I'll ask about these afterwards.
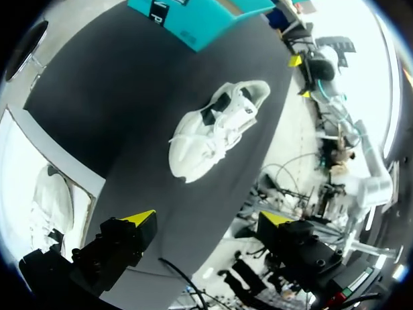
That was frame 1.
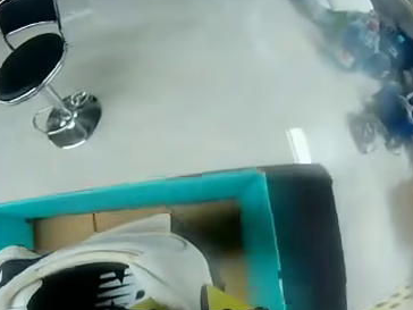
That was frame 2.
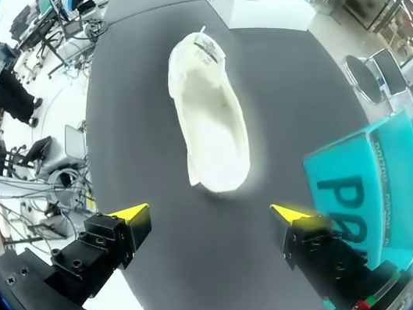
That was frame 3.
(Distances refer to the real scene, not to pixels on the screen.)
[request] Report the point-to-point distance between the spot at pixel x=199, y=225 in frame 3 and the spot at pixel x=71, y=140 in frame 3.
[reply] approx. 102.9cm
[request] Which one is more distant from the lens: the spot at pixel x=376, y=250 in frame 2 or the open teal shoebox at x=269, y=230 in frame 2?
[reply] the spot at pixel x=376, y=250 in frame 2
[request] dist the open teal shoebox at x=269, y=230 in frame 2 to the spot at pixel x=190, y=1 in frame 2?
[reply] approx. 201.7cm
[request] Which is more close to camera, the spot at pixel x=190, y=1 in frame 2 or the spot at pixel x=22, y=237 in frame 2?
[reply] the spot at pixel x=22, y=237 in frame 2
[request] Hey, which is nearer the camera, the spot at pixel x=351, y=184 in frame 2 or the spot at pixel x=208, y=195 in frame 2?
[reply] the spot at pixel x=208, y=195 in frame 2
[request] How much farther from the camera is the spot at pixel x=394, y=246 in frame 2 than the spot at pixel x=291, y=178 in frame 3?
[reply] 87.6cm
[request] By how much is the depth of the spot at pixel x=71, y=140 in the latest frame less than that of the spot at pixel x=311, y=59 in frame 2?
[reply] 79.1cm
